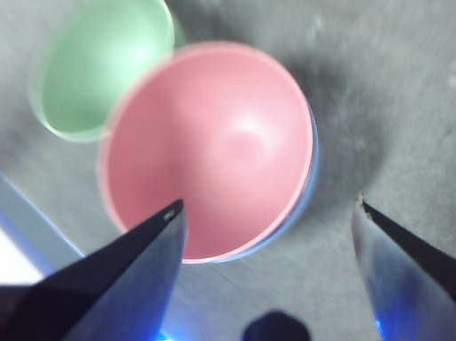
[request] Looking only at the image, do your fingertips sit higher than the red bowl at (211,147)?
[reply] No
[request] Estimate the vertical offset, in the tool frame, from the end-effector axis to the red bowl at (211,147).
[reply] 6.6 centimeters down
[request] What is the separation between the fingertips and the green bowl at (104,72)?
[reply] 34.2 centimeters
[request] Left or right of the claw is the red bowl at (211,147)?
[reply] Left
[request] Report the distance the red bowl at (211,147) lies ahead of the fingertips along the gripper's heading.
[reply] 20.6 centimeters
